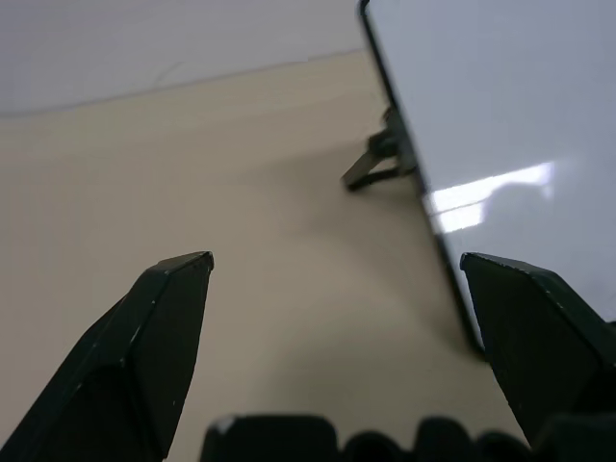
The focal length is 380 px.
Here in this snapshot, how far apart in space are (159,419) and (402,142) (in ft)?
0.501

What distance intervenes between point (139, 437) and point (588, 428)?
7.0 cm

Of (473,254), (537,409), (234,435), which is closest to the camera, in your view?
(234,435)

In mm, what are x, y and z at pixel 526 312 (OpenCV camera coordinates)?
(44, 16, 75)

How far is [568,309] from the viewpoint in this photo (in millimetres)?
67

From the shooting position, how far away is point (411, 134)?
0.178 meters

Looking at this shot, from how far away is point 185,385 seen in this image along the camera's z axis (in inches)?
3.23

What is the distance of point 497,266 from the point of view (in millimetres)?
87

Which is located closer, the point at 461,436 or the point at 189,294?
the point at 461,436

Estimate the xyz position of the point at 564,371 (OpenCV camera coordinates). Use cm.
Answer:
(4.5, 2.4, 6.5)

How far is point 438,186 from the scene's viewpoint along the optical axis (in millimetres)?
172

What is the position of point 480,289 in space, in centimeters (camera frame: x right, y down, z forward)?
(4.3, 1.4, 9.5)

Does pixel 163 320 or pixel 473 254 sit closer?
pixel 163 320

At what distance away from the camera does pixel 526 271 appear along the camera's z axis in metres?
0.077

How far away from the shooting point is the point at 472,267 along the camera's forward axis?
100mm

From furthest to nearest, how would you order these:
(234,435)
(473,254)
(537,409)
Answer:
(473,254) → (537,409) → (234,435)

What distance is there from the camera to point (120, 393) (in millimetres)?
61

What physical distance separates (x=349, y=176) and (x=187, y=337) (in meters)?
0.202

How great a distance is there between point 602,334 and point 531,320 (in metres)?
0.012

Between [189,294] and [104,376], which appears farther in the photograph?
[189,294]

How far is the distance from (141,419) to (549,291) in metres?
0.078

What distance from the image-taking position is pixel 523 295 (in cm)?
7.7

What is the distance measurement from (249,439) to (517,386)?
0.059 metres
